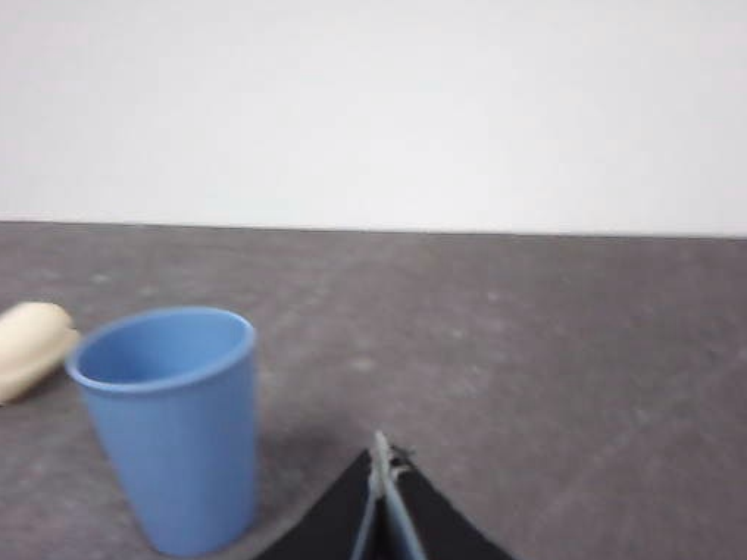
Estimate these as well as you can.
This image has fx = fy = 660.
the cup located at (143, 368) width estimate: 70 mm
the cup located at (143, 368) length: 122 mm
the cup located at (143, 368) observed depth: 343 mm
